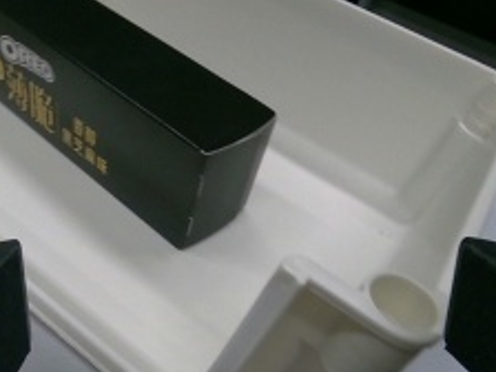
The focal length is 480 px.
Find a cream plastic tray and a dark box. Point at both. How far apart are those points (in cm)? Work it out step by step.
Cream plastic tray: at (215, 300), depth: about 19.8 cm
Dark box: at (164, 131), depth: about 18.1 cm
Gap in the image plane: about 6.9 cm
Depth gap = 19.8 - 18.1 = 1.7 cm
Straight-line distance = sqrt(gap in the image plane^2 + depth gap^2) = sqrt(6.9^2 + 1.7^2) = 7.1 cm
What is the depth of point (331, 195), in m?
0.267
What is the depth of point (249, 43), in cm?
29.2
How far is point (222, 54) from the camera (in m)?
0.305
